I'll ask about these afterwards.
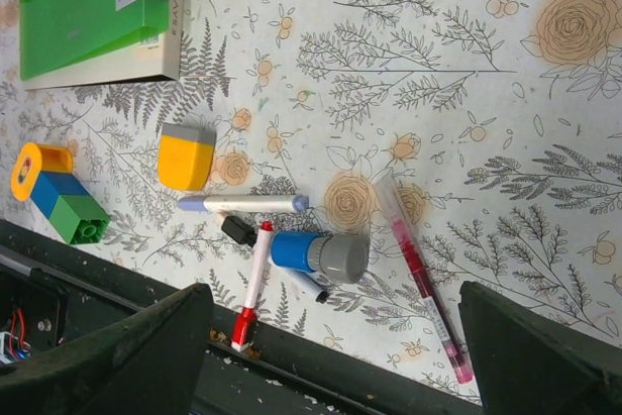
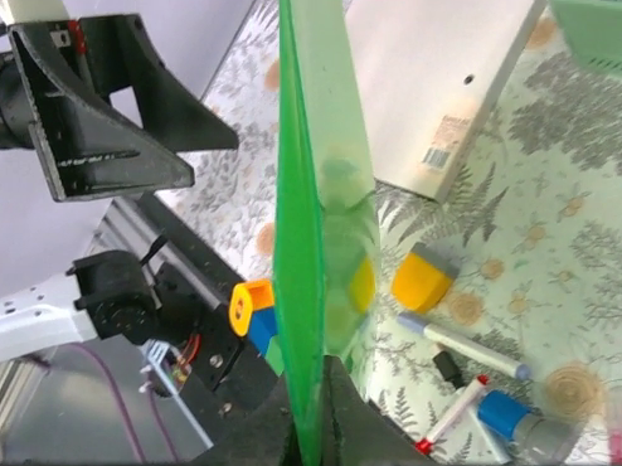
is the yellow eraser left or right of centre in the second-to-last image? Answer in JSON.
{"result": "left"}

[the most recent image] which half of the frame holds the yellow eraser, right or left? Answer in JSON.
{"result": "right"}

